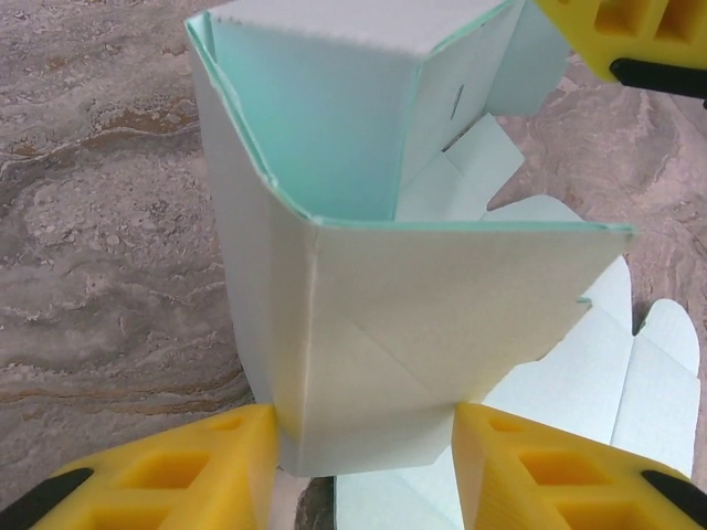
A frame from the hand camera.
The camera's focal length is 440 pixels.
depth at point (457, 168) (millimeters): 240
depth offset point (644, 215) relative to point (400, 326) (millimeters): 227
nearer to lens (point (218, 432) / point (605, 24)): point (218, 432)
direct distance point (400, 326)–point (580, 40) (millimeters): 88
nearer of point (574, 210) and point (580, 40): point (580, 40)
